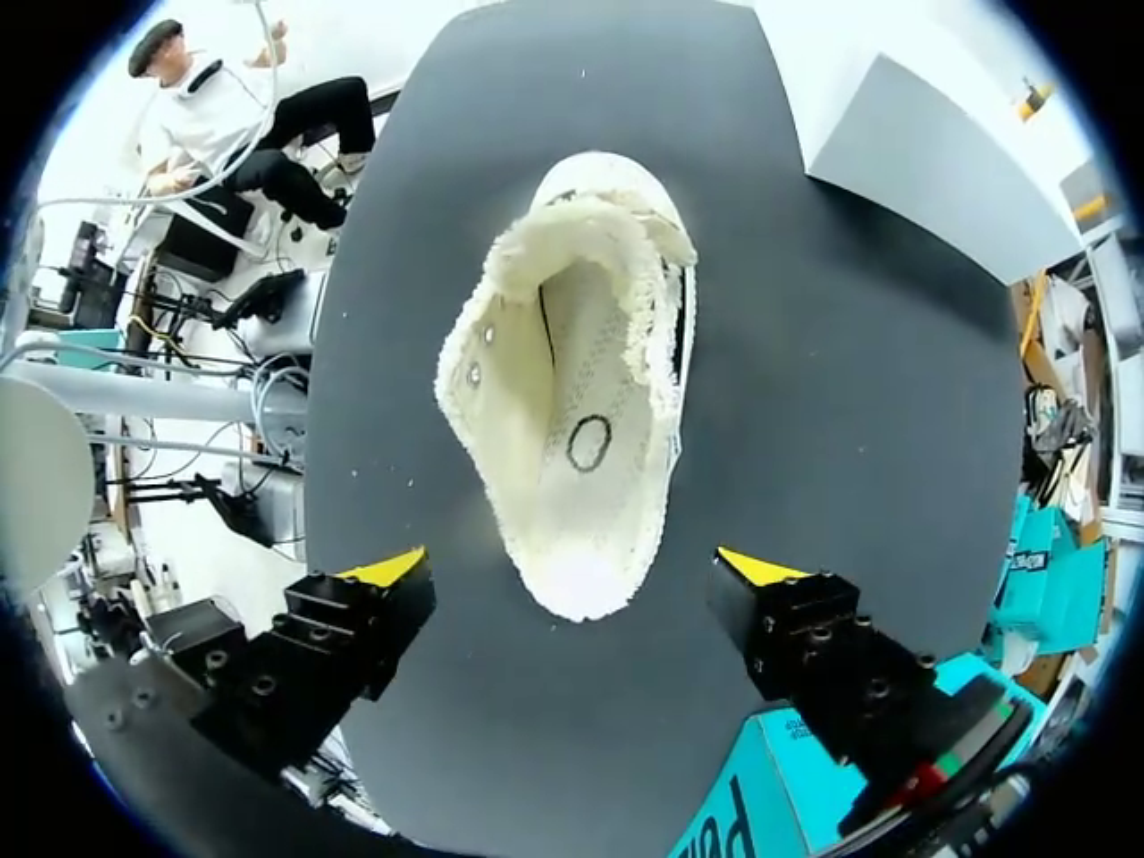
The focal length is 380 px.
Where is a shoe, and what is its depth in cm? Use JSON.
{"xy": [572, 404], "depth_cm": 21.2}
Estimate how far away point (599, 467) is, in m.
0.209
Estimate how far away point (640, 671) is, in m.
0.212
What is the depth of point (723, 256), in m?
0.212
